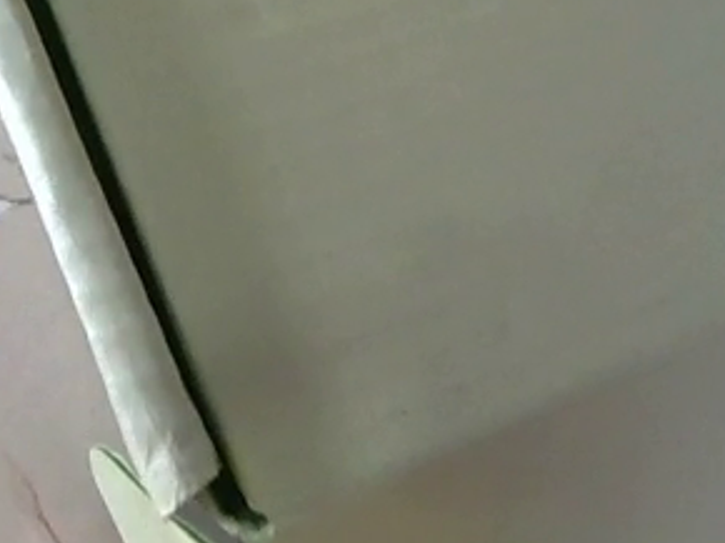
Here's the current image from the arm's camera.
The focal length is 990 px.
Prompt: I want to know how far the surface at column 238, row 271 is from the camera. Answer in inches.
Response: 2.9 inches, roughly.

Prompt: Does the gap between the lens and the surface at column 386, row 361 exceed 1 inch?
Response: yes

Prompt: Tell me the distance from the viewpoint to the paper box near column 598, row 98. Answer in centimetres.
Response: Close to 8.2 centimetres.

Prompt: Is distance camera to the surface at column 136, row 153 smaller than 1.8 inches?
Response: no

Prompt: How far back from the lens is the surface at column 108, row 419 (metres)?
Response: About 0.111 metres.

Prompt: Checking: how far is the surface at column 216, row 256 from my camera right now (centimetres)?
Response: Estimated at 7.2 centimetres.

